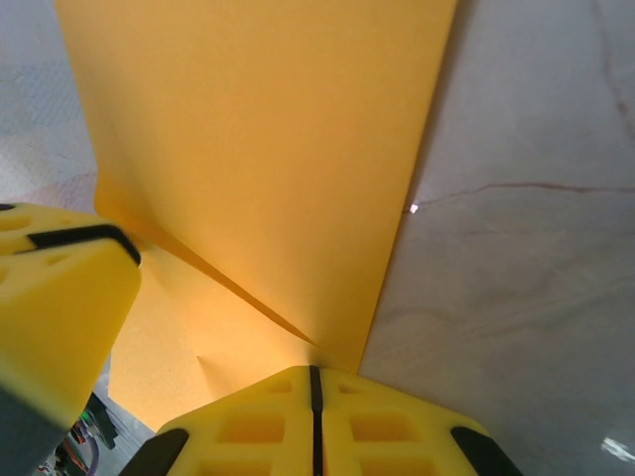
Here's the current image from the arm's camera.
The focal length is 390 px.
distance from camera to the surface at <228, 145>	3 inches
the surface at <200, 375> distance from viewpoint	5 inches
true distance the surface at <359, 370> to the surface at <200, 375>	3 inches
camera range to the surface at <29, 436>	3 inches
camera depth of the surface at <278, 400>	3 inches
